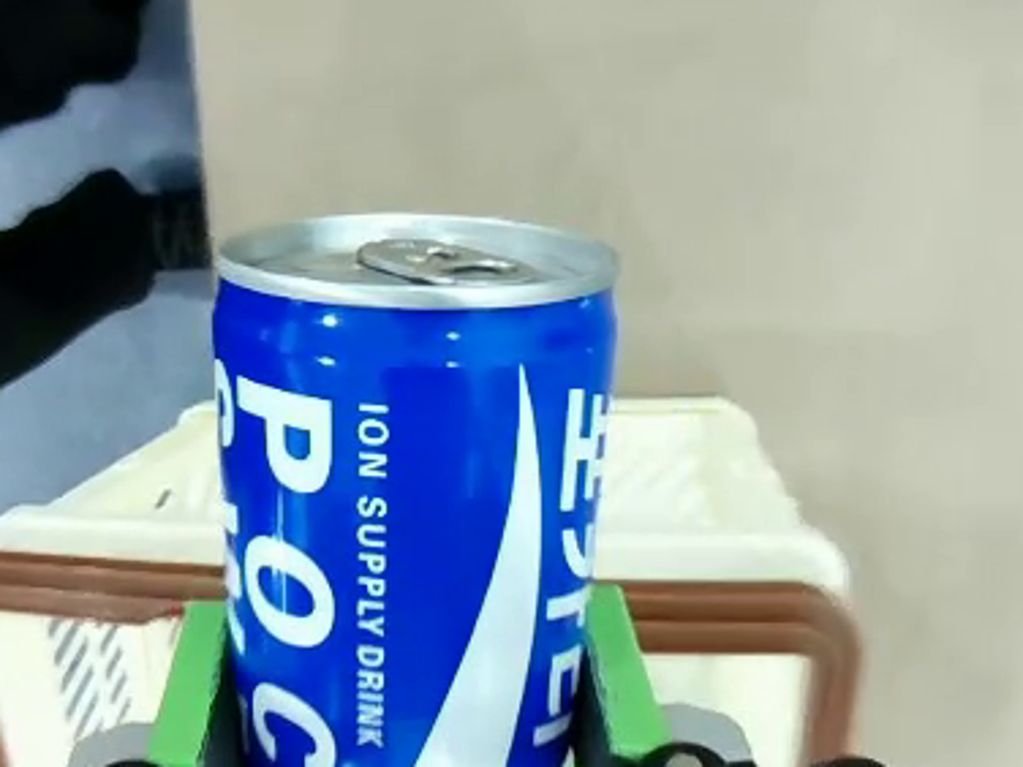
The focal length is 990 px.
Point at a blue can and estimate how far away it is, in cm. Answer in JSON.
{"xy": [414, 365], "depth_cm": 10.3}
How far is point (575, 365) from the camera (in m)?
0.110
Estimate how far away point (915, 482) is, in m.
0.393
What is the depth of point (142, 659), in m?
0.379
